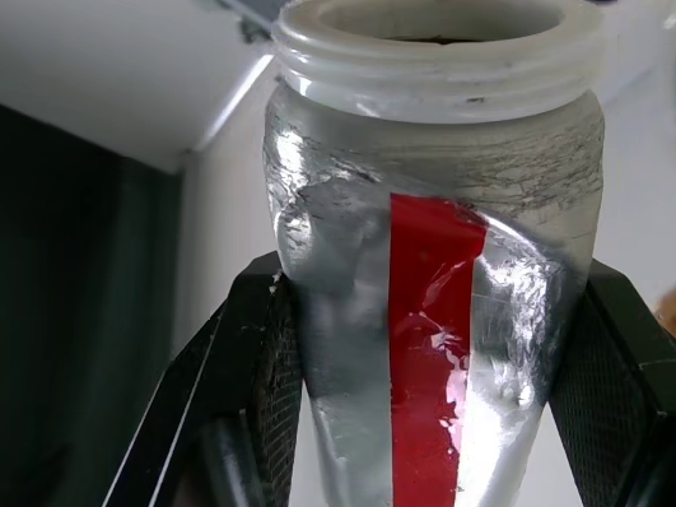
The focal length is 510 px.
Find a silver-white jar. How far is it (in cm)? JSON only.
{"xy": [433, 147], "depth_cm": 5.9}
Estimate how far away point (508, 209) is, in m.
0.061
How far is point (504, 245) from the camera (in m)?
0.063
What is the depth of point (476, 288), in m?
0.065
